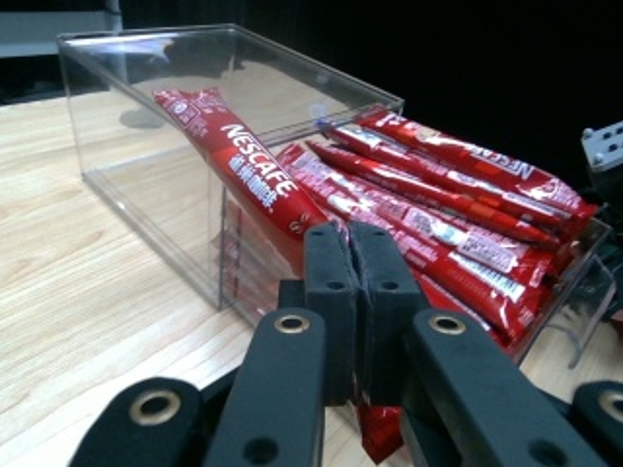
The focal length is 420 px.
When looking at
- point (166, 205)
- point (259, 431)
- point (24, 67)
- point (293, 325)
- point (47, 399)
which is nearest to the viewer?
point (259, 431)

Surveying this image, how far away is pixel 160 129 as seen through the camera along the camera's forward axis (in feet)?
0.749

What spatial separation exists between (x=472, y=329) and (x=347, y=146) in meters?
0.191

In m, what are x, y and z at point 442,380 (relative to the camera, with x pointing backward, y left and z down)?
(-0.060, -0.018, 0.021)

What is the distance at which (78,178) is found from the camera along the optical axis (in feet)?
1.128

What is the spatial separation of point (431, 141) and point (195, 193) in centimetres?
14.0

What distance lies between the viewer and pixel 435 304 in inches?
6.54

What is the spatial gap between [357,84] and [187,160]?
0.146 meters

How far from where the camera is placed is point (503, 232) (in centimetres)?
20.3

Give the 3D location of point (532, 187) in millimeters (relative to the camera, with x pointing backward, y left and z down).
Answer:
(-229, -119, -25)

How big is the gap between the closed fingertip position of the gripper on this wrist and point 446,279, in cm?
8.4

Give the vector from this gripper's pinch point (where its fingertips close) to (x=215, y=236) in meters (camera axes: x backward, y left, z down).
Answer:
(-0.116, 0.060, -0.006)

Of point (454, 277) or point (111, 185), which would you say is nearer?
point (454, 277)

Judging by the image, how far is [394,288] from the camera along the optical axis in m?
0.080

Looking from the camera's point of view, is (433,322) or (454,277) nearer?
(433,322)

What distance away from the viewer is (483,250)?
7.69 inches

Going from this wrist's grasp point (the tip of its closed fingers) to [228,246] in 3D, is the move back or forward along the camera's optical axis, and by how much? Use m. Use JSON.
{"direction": "forward", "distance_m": 0.121}

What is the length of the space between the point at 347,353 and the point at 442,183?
168 millimetres

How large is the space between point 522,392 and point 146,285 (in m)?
0.252

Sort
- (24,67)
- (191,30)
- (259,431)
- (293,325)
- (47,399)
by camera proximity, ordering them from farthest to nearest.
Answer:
(24,67)
(191,30)
(47,399)
(293,325)
(259,431)

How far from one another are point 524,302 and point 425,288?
45mm

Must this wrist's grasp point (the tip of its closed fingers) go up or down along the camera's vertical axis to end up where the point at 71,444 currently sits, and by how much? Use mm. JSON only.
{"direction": "down", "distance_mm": 89}

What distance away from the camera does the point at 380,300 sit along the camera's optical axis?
7.7 centimetres

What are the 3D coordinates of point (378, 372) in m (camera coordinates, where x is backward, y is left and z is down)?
(-0.080, -0.013, 0.026)

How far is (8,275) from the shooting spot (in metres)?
0.254

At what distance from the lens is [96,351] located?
0.743 ft

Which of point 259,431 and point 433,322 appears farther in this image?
point 433,322
